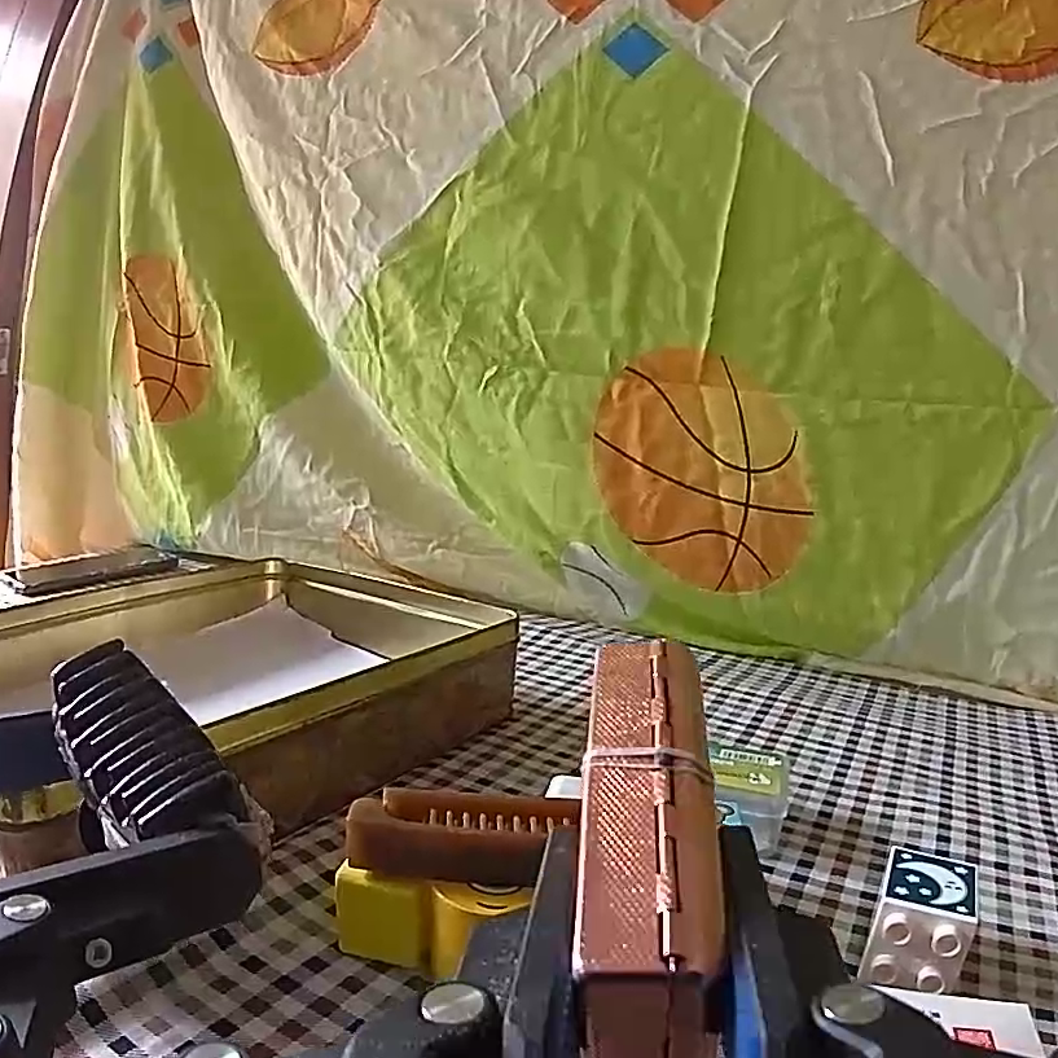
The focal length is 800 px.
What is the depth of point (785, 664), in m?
0.550
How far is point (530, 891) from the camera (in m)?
0.206
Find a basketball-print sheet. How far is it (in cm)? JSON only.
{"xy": [764, 272], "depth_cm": 47.4}
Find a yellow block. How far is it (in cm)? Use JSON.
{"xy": [427, 907], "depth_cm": 20.2}
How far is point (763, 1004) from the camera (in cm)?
7.9
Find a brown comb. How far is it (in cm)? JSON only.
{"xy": [466, 829], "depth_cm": 20.4}
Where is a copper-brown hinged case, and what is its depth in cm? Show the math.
Position in the image: (641, 881)
Edge pixels: (579, 883), (721, 883)
Apparent size = 721 − 579 = 142 px
Physical size ≈ 1.8 cm
Depth = focal length × physical size / apparent size = 800 × 1.8 / 142 = 10.1 cm
